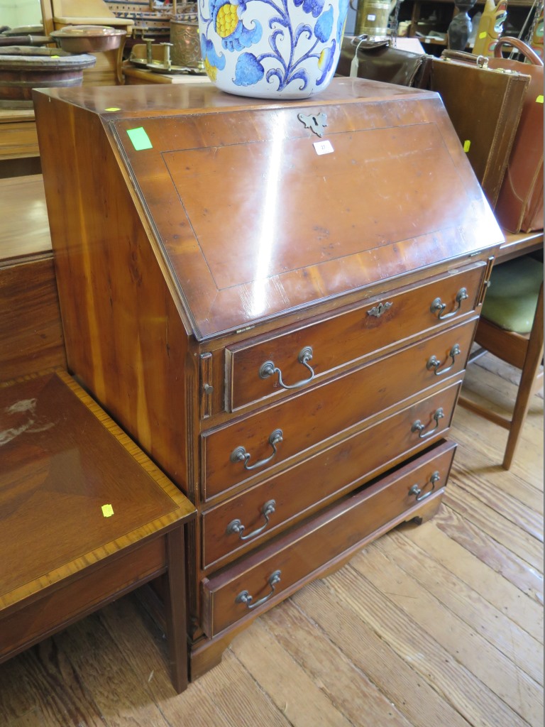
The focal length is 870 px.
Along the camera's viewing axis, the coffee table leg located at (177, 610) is 6 ft out.
